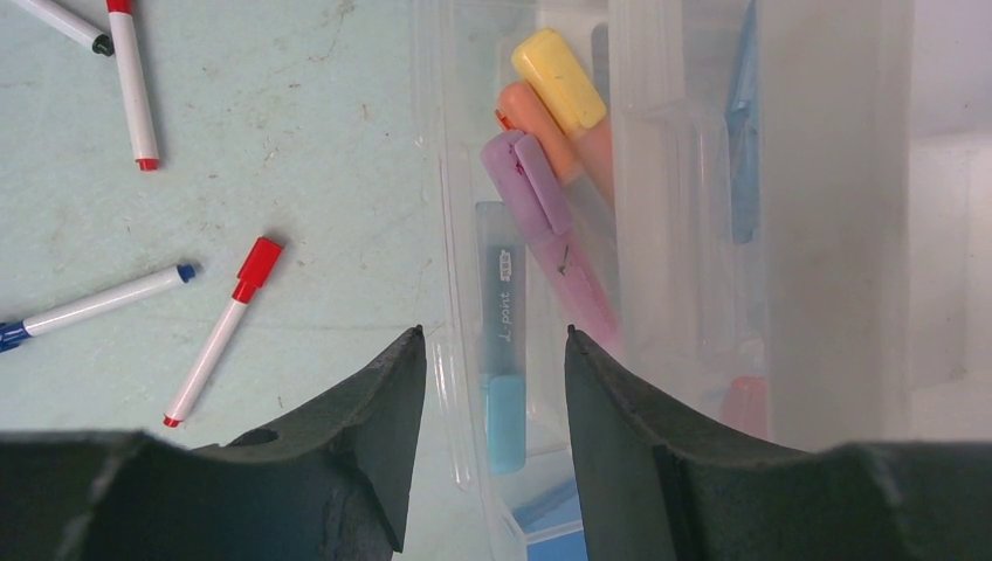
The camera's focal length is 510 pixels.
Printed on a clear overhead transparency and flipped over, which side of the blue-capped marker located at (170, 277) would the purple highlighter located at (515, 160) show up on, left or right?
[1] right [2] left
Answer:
2
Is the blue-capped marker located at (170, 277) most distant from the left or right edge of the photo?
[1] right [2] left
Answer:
1
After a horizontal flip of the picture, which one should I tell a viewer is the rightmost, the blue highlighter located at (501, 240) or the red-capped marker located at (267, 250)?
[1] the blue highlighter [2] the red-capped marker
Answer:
2
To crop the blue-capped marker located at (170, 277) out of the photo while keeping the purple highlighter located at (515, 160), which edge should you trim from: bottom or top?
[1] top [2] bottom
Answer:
2
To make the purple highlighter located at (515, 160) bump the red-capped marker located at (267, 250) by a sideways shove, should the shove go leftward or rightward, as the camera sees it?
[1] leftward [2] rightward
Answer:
1
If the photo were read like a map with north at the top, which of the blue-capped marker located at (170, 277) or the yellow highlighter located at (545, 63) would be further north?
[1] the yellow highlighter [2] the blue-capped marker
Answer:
1
